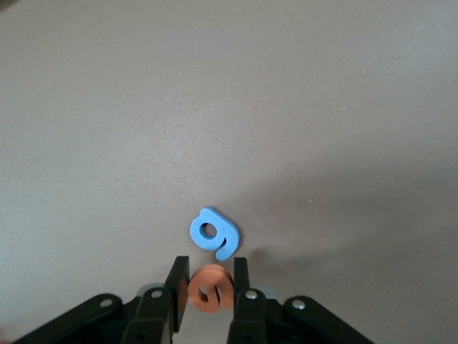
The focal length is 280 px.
Operator: Tell me if the blue letter at [213, 233] would slide into a 14 mm opening without touching the sides. Return a boolean.
Robot: false
Operator: What's the range from the camera to the blue letter at [213, 233], in mm? Answer in a sentence.
Robot: Along the camera's viewing axis, the blue letter at [213, 233] is 186 mm out.
